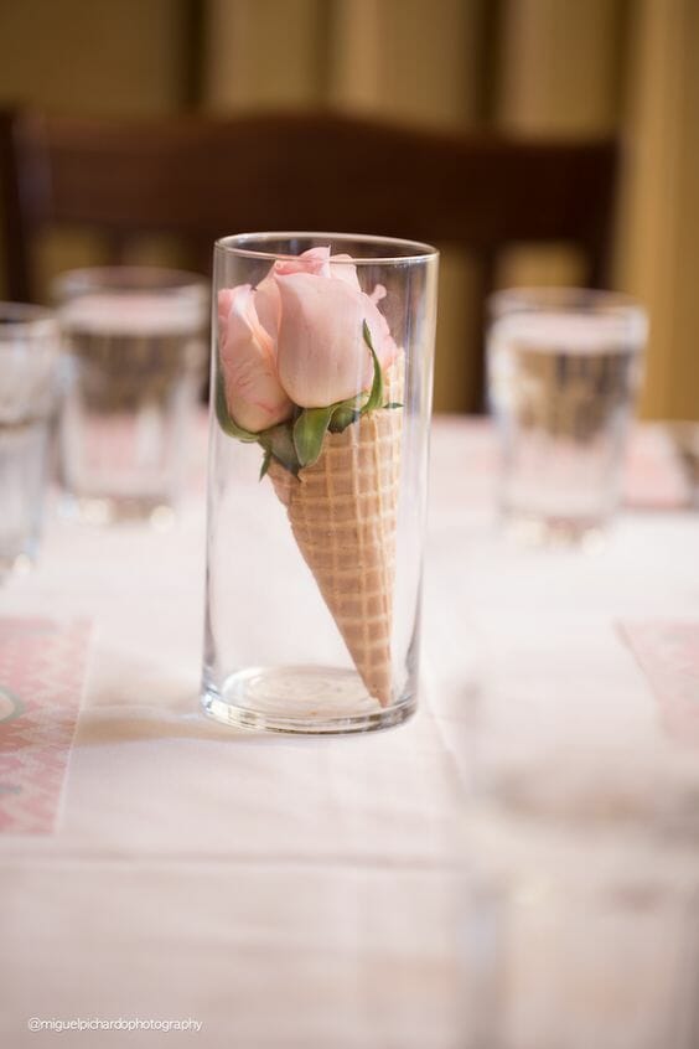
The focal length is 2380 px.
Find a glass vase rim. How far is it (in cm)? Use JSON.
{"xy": [311, 234], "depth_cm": 90.6}
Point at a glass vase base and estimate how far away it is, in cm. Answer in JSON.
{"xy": [301, 701], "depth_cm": 87.9}
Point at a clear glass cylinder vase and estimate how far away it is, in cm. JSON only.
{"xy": [317, 479], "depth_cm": 86.0}
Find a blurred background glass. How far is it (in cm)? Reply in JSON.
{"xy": [128, 388], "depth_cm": 122.4}
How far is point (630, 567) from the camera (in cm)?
113.4
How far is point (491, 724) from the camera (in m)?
0.660
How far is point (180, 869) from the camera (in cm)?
76.2
